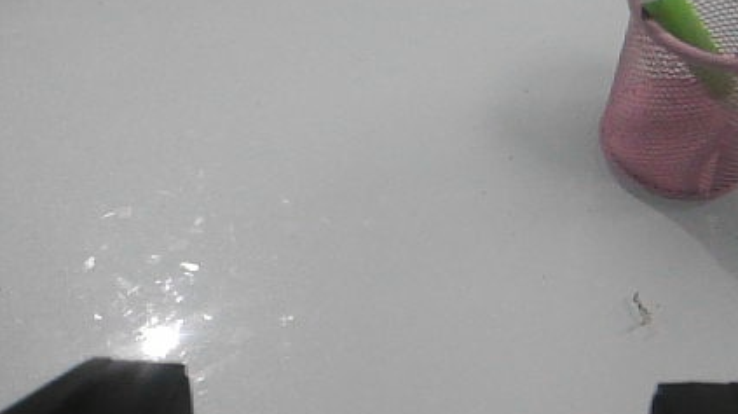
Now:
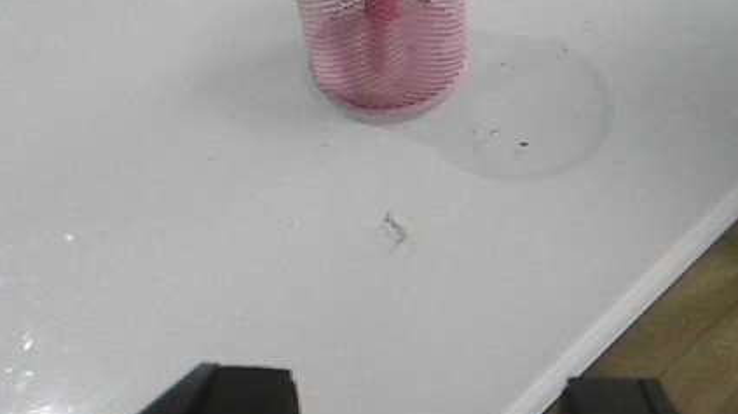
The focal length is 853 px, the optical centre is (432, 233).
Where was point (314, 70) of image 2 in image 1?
[607, 139]
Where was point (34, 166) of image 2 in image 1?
[333, 151]
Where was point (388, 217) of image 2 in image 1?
[636, 296]
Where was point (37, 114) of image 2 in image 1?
[345, 104]
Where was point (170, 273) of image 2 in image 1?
[430, 285]
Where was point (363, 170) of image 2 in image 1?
[624, 243]
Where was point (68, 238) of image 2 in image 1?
[350, 225]
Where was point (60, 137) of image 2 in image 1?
[360, 131]
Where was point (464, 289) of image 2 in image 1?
hidden
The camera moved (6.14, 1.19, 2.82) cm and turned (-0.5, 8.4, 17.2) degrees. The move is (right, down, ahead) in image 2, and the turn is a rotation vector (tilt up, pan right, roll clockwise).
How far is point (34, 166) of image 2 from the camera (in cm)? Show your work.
Match in image 1: (333, 151)
Lens distortion: small
Without the rotation = (333, 151) rotated by (0.5, -8.4, -17.2) degrees = (183, 194)
Parallax in x = 183 - 34 = 149 px
Pixels from centre = 183 - 432 = -249 px
Depth = (focal length * move right - pixels from centre * move ahead) / parallax = (853 * 6.14 - (-249) * 2.82) / 149 = (5237.42 - (-702.18)) / 149 = 5939.6 / 149 = 39.9 cm
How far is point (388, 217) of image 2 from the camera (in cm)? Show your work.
Match in image 1: (636, 296)
Lens distortion: small
Without the rotation = (636, 296) rotated by (0.5, -8.4, -17.2) degrees = (517, 244)
Parallax in x = 517 - 388 = 129 px
Pixels from centre = 517 - 432 = 85 px
Depth = (focal length * move right - pixels from centre * move ahead) / parallax = (853 * 6.14 - 85 * 2.82) / 129 = (5237.42 - 239.7) / 129 = 4997.72 / 129 = 38.7 cm
